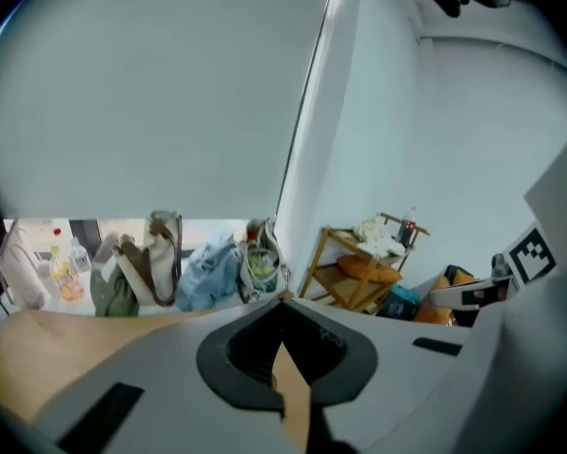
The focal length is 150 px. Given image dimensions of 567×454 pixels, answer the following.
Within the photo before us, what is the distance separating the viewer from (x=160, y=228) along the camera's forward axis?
1.257ft

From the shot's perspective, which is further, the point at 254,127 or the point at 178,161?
the point at 254,127

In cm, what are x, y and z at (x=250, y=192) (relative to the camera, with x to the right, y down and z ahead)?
(-14.2, -14.9, 61.4)

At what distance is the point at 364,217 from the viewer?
834 millimetres

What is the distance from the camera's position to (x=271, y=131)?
55.4 centimetres

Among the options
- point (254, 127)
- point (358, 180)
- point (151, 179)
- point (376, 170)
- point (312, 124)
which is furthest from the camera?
point (376, 170)

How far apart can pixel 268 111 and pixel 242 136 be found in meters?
0.156

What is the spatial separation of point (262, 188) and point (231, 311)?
604 millimetres

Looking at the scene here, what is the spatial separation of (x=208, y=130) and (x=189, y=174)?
170 millimetres

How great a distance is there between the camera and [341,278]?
2.346ft

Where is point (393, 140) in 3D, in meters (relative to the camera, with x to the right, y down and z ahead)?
(0.691, -0.545, 0.734)

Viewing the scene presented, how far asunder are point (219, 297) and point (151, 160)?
20.15 inches

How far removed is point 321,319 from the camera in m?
0.072

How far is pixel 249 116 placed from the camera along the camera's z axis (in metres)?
0.481

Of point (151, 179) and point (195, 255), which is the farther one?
point (195, 255)

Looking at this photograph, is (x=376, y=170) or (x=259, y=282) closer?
(x=259, y=282)

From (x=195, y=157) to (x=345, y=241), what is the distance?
62.7cm

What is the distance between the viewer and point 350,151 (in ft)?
1.801

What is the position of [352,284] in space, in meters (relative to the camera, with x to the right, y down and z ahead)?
(0.352, 0.293, 0.694)

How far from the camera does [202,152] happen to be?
0.451 meters

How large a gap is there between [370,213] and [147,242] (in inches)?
43.38

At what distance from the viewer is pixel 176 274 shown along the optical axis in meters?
0.475

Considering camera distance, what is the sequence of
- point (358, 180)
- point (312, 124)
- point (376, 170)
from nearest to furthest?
point (312, 124) < point (358, 180) < point (376, 170)
